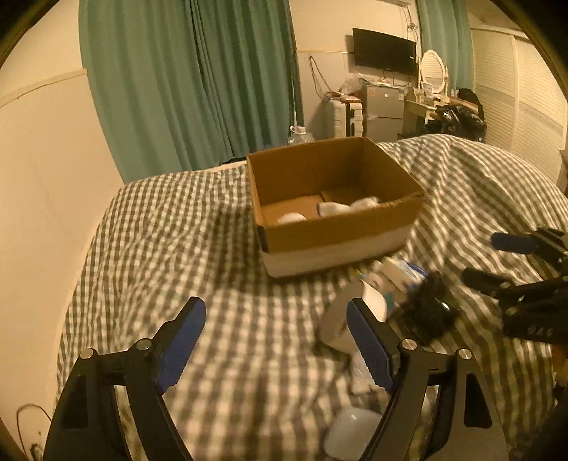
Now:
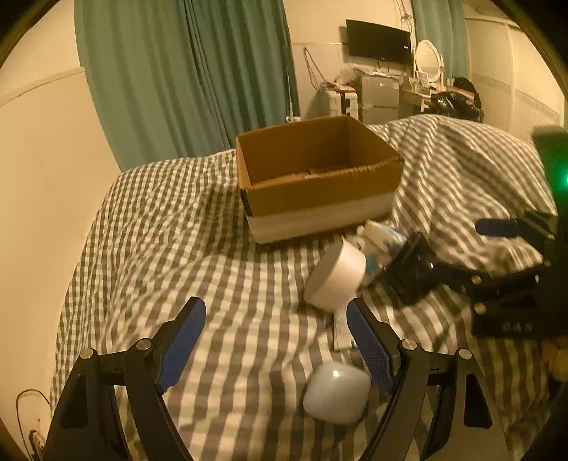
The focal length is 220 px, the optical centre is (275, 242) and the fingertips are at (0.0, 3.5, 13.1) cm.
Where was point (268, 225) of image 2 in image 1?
[284, 260]
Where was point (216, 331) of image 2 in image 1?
[234, 379]
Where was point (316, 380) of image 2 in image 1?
[336, 424]
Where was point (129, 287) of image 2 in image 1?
[136, 322]
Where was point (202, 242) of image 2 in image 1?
[211, 272]
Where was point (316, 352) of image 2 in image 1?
[335, 397]
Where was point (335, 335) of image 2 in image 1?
[353, 379]
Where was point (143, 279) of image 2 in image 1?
[150, 315]
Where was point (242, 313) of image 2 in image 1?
[259, 357]
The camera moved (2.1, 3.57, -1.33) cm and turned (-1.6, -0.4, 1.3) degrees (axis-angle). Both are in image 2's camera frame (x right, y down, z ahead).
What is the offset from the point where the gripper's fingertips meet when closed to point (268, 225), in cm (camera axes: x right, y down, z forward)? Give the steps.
Match in image 1: (284, 260)
Lens distortion: small
Corrected for the turn = (284, 260) rotated by (1.6, 0.4, -1.3) degrees = (286, 254)
Parallax in y = 254 - 225 = 29 px
Pixels from centre = 254 - 242 = 12 px
Depth = (focal length * move down - pixels from centre * move ahead) / parallax = (220 * 3.57 - 12 * (-1.33)) / 29 = (785.4 - (-15.96)) / 29 = 801.36 / 29 = 27.6 cm
Right of the camera = (x - centre x) * depth / focal length = (268 - 275) * 27.6 / 220 = -0.9 cm
Down from the camera = (y - centre y) * depth / focal length = (225 - 242) * 27.6 / 220 = -2.1 cm
Offset = (right, down, depth) - fingertips = (-0.9, -2.1, 27.6) - (0.0, 3.5, 13.1) = (-0.9, -5.6, 14.5) cm
If I closed now, would that point be between the fingertips? no
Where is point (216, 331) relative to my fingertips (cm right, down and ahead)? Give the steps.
Match in image 1: (234, 379)
Lens distortion: too large to triangulate
Depth by eye: about 17.6 cm
Right of the camera: about -5.2 cm
Down from the camera: about 7.8 cm
Offset = (right, down, depth) - fingertips = (-5.2, 7.8, 17.6) - (0.0, 3.5, 13.1) = (-5.2, 4.3, 4.5) cm
If I closed now, would that point be between the fingertips? no
